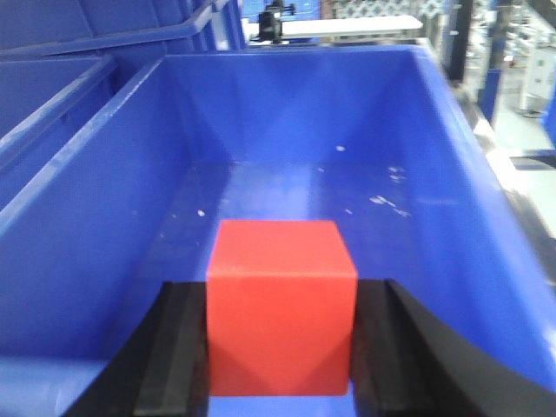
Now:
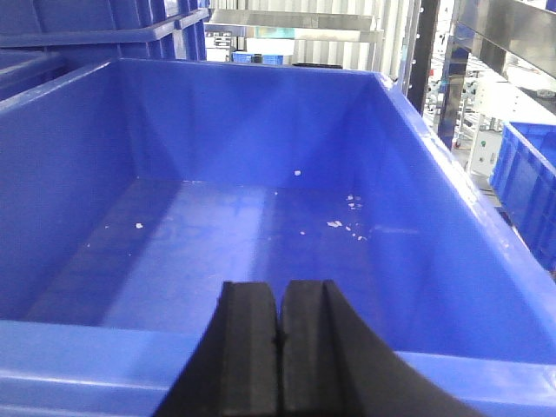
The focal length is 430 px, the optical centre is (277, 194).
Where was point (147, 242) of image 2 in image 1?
[210, 231]
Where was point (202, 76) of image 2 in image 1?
[244, 65]
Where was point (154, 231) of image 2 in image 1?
[215, 219]
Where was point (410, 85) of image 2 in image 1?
[454, 32]
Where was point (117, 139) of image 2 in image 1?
[173, 133]
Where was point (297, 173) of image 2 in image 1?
[340, 148]
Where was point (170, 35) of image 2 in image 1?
[209, 21]
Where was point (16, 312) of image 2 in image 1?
[115, 304]
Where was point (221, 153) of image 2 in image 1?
[267, 135]
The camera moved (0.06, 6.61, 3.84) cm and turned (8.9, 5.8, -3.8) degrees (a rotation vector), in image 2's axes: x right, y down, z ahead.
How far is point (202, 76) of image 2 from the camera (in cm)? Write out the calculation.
Same point in image 1: (244, 65)
Lens distortion: small
Without the rotation = (244, 65) rotated by (-8.9, -5.8, 3.8) degrees = (208, 131)
Disparity in y = 131 - 76 = 55 px
Pixels from centre = 131 - 194 = -63 px
Depth = (focal length × move down - pixels from centre × move ahead) / disparity = (430 × 6.61 - (-63) × 3.84) / 55 = (2842.3 - (-241.92)) / 55 = 3084.22 / 55 = 56.1 cm
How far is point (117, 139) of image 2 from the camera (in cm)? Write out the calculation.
Same point in image 1: (173, 133)
Lens distortion: small
Without the rotation = (173, 133) rotated by (-8.9, -5.8, 3.8) degrees = (129, 191)
Disparity in y = 191 - 139 = 52 px
Pixels from centre = 191 - 194 = -3 px
Depth = (focal length × move down - pixels from centre × move ahead) / disparity = (430 × 6.61 - (-3) × 3.84) / 52 = (2842.3 - (-11.52)) / 52 = 2853.82 / 52 = 54.9 cm
